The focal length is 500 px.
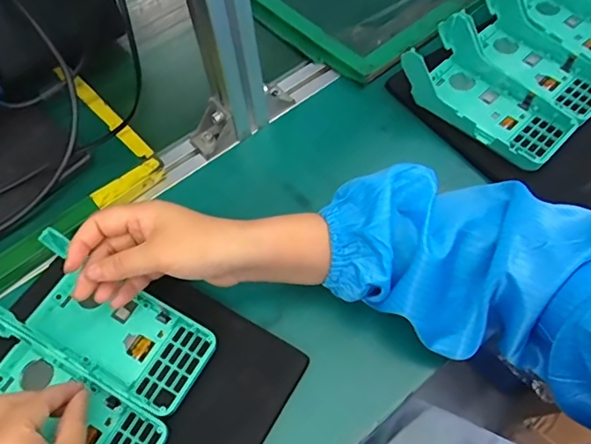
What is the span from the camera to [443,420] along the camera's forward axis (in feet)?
1.754

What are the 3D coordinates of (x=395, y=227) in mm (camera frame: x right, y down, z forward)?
(76, 4, 383)

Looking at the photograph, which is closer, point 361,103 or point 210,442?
point 210,442

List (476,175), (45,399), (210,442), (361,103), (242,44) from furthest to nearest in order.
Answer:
(361,103) > (476,175) > (242,44) > (210,442) > (45,399)

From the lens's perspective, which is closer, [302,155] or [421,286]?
[421,286]

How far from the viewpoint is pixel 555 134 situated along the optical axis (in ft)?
1.649

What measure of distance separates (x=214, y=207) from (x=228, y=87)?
0.376ft

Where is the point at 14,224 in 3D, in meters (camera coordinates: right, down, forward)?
(-0.261, 0.003, 0.472)

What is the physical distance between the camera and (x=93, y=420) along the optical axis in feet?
1.254

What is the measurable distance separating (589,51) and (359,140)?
10.89 inches

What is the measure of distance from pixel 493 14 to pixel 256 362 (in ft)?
1.495

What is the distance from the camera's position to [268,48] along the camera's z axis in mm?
614

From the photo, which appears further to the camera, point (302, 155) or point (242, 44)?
point (302, 155)

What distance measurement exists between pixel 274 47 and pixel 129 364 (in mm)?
400

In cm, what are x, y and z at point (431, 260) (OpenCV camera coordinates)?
(9.6, 2.7, 35.2)

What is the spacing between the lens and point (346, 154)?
1.726 feet

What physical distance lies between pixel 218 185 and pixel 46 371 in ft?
0.744

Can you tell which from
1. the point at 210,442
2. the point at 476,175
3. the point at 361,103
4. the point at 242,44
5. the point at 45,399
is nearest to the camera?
the point at 45,399

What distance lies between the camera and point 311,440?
1.337ft

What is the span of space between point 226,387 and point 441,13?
0.475 metres

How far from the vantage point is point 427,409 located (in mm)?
548

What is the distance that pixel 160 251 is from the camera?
0.362 meters

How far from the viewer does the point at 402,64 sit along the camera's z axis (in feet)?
1.673
